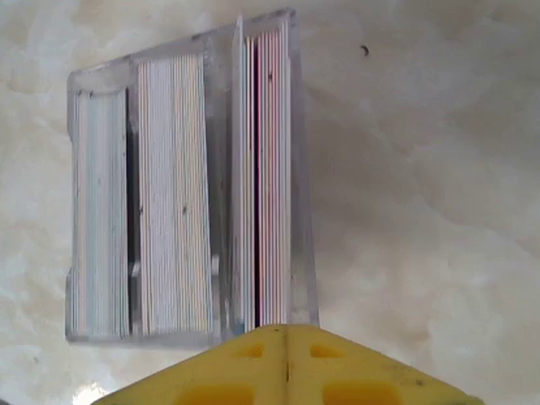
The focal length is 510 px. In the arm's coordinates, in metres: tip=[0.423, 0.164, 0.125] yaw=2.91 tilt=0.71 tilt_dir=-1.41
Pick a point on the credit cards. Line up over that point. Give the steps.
Credit cards: pixel (175, 192)
Going straight down, the gripper lands at: (377, 301)
Error right in the image ≈ -0.051 m
Error up in the image ≈ 0.037 m
Image right, in the arm's axes = (cos(yaw), sin(yaw)) = (cos(2.91), sin(2.91)) = (-0.973, 0.230)
Image up, in the arm's axes = (-sin(yaw), cos(yaw)) = (-0.230, -0.973)
Move = error right × image right + error up × image up = -0.051 × (-0.973, 0.230) + 0.037 × (-0.230, -0.973) = (0.041, -0.048) m
New position = tip + move = (0.423, 0.164) + (0.041, -0.048) = (0.464, 0.116) m
Length of the move = √(0.041² + (-0.048)²) = 0.063 m
Lined up before the move (within 0.02 m)? 0.063 ≥ 0.02, so no
